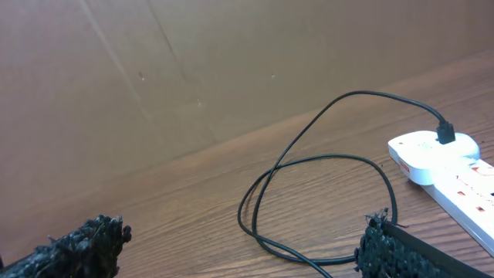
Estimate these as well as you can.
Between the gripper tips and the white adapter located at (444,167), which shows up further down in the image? the gripper tips
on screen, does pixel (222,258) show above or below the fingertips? below
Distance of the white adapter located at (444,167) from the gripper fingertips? 26.2 cm
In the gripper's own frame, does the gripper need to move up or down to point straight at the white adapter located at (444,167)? down
